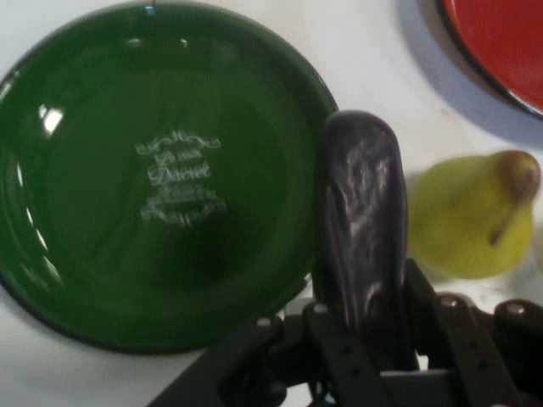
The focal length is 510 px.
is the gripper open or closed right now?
closed on a dark, shiny object
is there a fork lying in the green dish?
no, there's no fork in it.
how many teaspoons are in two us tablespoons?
there are 6 teaspoons in two us tablespoons.
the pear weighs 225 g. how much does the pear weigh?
225 g
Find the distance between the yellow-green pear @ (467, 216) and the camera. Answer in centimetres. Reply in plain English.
Looks like 28 cm.
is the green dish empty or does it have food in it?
it's empty, with just some white printing in the middle.
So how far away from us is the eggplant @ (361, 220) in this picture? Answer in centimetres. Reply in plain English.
It's about 17 cm away.
